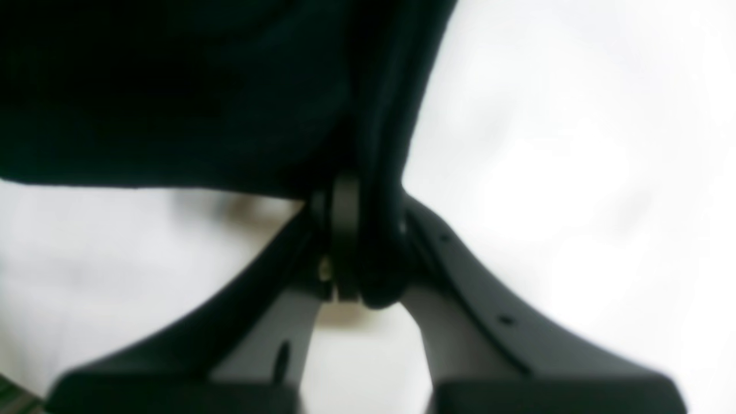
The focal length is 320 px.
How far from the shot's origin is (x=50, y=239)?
0.152 metres

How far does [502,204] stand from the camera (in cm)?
14.9

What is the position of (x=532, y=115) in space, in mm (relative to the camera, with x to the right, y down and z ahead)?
(74, -42, 143)

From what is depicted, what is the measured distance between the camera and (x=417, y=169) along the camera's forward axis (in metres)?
0.148

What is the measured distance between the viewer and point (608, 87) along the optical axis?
5.51 inches

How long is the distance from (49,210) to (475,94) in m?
0.208

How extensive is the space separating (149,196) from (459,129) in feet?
0.481

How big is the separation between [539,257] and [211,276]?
15.8cm

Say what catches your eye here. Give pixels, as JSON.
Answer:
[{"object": "fabric", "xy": [379, 173]}]

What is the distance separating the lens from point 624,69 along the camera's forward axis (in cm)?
13.8

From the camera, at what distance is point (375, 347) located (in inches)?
6.06

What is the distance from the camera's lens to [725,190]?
0.145 metres

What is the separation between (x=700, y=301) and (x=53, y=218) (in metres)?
0.320

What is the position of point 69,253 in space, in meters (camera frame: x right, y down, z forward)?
(-0.147, 0.023, 0.153)

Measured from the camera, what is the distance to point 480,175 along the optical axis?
0.148 m
